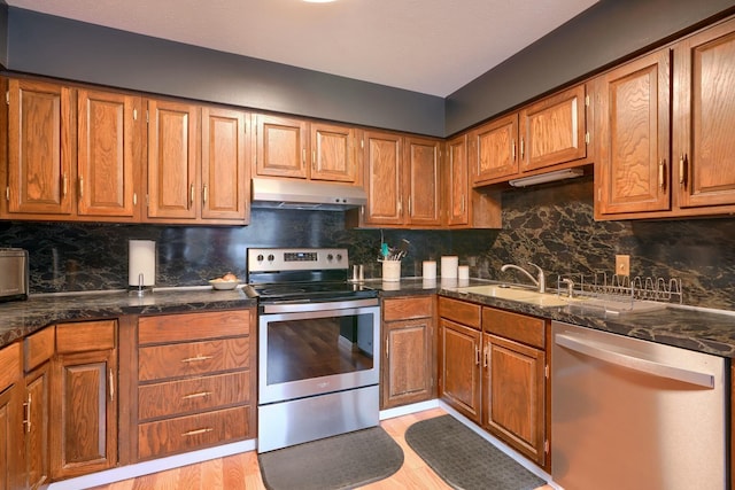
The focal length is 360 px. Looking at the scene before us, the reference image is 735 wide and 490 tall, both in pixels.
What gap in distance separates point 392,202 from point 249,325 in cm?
141

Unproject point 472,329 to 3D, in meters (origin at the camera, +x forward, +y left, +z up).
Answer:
(2.27, -0.67, -0.54)

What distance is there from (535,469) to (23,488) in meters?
2.34

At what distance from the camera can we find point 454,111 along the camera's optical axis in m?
2.87

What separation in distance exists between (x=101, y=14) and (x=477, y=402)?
120 inches

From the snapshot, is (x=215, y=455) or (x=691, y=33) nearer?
(x=691, y=33)

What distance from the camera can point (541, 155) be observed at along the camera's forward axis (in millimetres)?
2174

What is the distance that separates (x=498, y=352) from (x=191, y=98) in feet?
7.87

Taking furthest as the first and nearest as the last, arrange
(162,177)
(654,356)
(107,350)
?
(162,177) > (107,350) > (654,356)

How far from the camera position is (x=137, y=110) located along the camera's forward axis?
209 cm

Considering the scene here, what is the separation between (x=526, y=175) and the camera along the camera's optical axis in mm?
2283

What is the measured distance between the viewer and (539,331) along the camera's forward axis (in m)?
1.82

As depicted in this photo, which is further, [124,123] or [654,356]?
[124,123]

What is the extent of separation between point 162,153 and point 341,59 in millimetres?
1273

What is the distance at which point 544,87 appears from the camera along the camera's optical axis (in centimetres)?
209

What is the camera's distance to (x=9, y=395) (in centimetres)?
133

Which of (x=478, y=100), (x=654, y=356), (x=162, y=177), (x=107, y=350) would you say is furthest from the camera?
(x=478, y=100)

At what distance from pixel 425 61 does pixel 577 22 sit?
0.87 metres

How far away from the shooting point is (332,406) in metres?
2.26

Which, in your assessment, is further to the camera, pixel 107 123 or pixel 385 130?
pixel 385 130

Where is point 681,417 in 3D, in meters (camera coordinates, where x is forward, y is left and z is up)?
(1.26, -1.12, -0.61)

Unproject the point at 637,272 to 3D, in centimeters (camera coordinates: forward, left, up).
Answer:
(194, -148, -15)

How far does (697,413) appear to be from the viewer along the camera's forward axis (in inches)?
48.3
